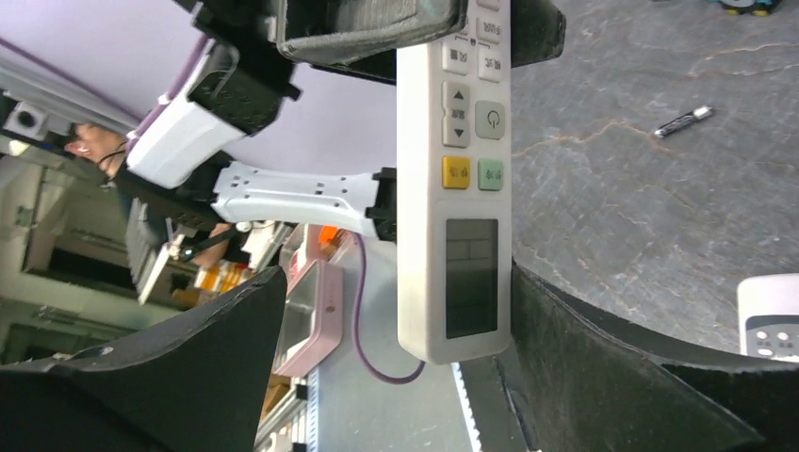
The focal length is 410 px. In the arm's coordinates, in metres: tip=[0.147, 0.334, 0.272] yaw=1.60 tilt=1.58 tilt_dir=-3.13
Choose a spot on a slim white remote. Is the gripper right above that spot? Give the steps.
Slim white remote: pixel (453, 71)
Spot straight below the gripper: (708, 403)
Offset right in the picture ≈ 0.060 m (as if seen from straight overhead; perspective puts the point's pixel left of the landing spot)
Offset up in the picture ≈ 0.034 m
Picture right, in the arm's axes = (cos(yaw), sin(yaw)) = (cos(1.60), sin(1.60)) = (-0.029, 1.000)
Picture up, in the arm's axes = (-sin(yaw), cos(yaw)) = (-1.000, -0.029)
Move = offset right × picture right + offset up × picture up = 0.060 × (-0.029, 1.000) + 0.034 × (-1.000, -0.029) = (-0.036, 0.059) m
Goal = tip + move = (0.147, 0.334) + (-0.036, 0.059) = (0.111, 0.393) m
Distance to move = √((-0.036)² + 0.059²) = 0.069 m
Lined up (within 0.02 m)? 0.069 ≥ 0.02, so no
